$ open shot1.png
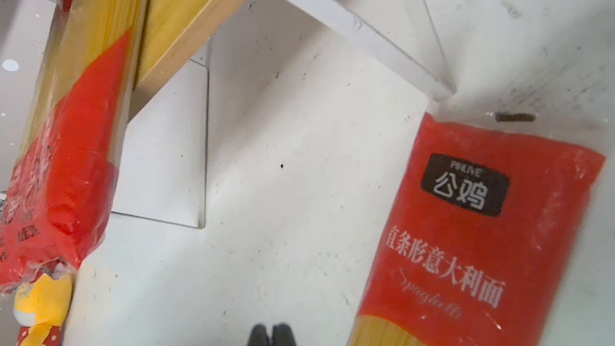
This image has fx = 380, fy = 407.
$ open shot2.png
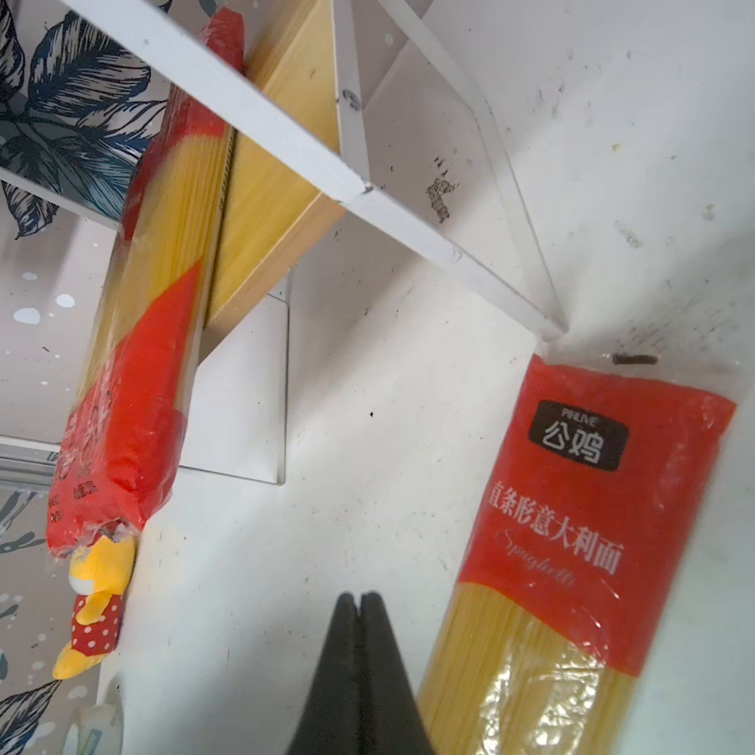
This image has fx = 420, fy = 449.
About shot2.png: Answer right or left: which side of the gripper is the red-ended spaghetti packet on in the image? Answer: Right.
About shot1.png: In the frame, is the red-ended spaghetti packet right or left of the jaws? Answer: Right.
